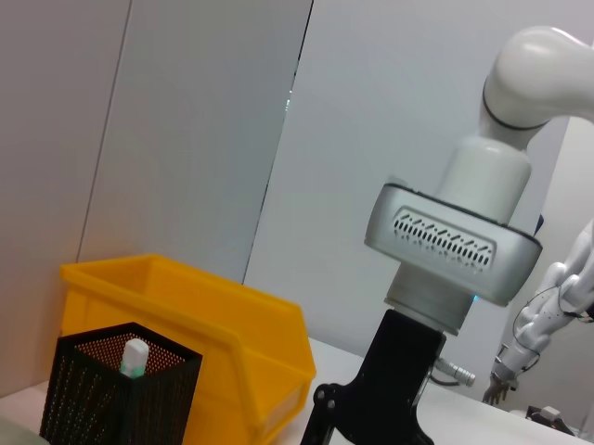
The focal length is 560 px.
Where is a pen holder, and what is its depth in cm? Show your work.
Pixel: (96, 405)
Edge pixels: (49, 383), (195, 383)
Size in the image = 195 - 49 = 146 px
Real size ≈ 9.7 cm
Distance = focal length × real size / size in the image = 560 × 9.7 / 146 = 37.2 cm
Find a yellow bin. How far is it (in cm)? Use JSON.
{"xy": [248, 333], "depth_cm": 58.8}
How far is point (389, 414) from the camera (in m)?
0.39
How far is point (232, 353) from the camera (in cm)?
45.2
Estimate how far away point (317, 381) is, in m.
0.72
